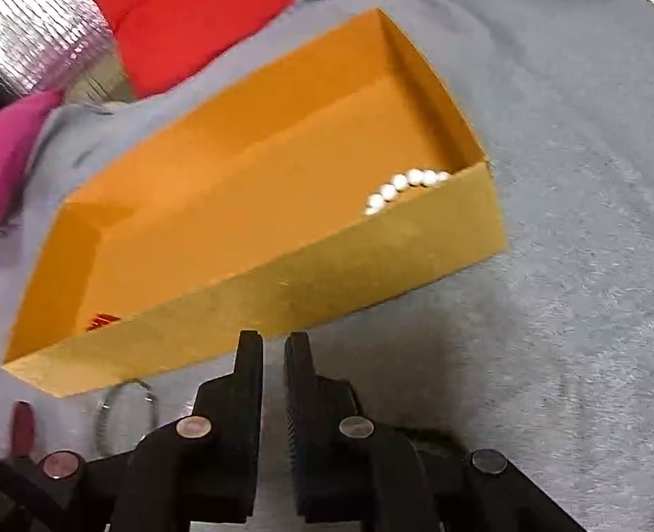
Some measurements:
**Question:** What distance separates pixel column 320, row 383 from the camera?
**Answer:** Maybe 4.0 in.

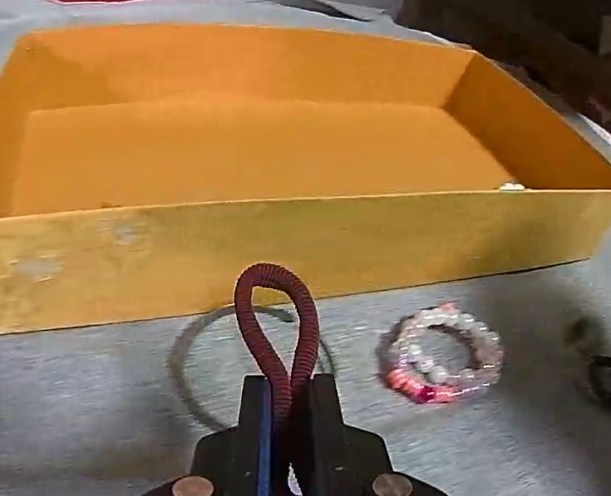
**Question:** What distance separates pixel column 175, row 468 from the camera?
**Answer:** Maybe 6.6 in.

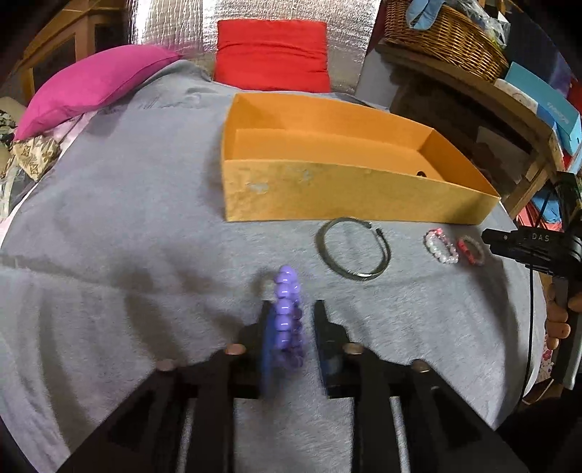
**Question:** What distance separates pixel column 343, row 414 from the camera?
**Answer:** Maybe 4.4 in.

